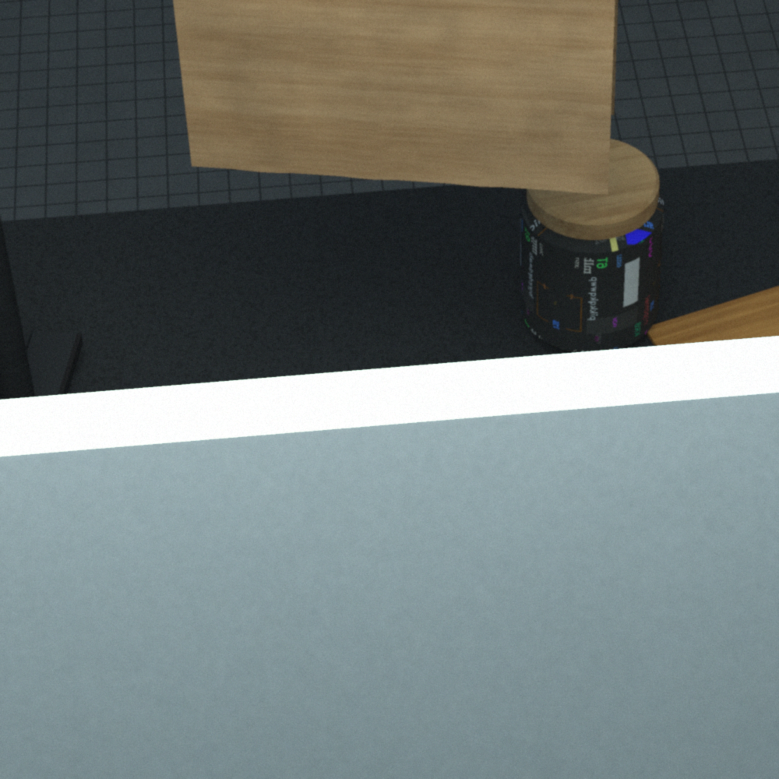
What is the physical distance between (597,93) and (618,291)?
268mm

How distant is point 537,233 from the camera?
4.783ft

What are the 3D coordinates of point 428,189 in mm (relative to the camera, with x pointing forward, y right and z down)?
(1620, 25, -125)

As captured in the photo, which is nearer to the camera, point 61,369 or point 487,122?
point 487,122

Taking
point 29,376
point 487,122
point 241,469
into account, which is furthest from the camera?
point 29,376

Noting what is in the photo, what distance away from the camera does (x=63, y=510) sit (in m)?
0.68

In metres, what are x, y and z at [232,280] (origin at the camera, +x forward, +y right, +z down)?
(1.570, -0.095, -0.066)

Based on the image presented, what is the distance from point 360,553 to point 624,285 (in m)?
0.78

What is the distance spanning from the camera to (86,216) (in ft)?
5.29

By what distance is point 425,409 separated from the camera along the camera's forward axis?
26.49 inches

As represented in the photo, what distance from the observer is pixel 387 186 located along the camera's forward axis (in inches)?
102.45

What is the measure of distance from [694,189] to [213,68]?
461 mm

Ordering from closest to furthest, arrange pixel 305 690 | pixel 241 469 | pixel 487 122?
pixel 241 469, pixel 305 690, pixel 487 122

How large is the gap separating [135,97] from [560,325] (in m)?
1.30

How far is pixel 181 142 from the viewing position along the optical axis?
266.0 cm

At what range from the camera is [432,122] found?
1.25 metres

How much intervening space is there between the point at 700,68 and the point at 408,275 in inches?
47.98

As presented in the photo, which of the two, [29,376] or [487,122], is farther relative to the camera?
[29,376]

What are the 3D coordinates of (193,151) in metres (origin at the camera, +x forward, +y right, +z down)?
(1.280, -0.097, -0.117)

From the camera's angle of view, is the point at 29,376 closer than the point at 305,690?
No

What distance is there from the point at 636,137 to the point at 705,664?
1924 millimetres

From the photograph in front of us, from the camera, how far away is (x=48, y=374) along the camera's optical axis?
4.917ft

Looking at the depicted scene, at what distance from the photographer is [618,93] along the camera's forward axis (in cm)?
269.0
